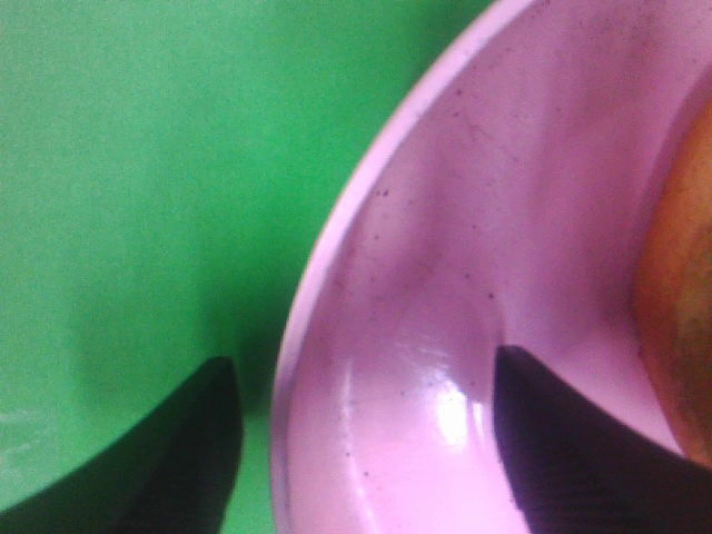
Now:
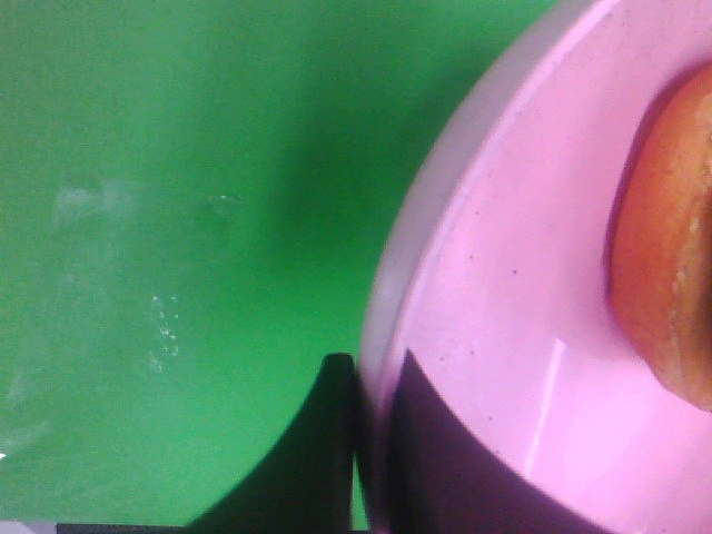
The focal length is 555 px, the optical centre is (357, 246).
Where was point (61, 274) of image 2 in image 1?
out of view
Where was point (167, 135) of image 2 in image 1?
out of view
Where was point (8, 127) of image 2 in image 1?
out of view
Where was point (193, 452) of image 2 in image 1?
out of view
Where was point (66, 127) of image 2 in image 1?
out of view
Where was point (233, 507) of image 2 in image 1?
on the gripper
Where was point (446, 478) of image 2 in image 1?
on the gripper
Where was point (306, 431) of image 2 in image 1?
on the gripper
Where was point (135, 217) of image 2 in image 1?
out of view
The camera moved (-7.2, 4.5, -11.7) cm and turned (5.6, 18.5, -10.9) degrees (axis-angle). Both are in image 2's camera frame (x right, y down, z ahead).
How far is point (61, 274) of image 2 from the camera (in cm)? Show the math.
Match in image 1: out of view, so can't triangulate
Depth by eye ≈ 18.6 cm
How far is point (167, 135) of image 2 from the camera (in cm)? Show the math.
Match in image 1: out of view, so can't triangulate
Depth by eye ≈ 18.9 cm
